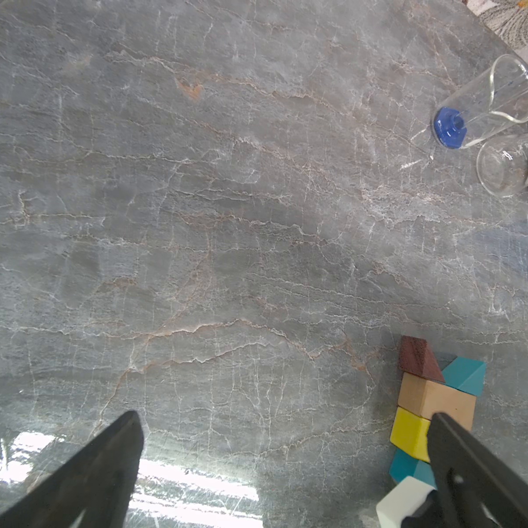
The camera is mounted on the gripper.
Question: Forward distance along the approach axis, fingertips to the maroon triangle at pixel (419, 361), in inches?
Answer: I'd say 5.0 inches.

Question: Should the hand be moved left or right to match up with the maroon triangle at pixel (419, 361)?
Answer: Going by the photo, right.

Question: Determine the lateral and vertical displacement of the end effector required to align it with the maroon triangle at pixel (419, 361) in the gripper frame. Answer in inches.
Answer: Move the gripper 4.7 inches right and 3.9 inches down.

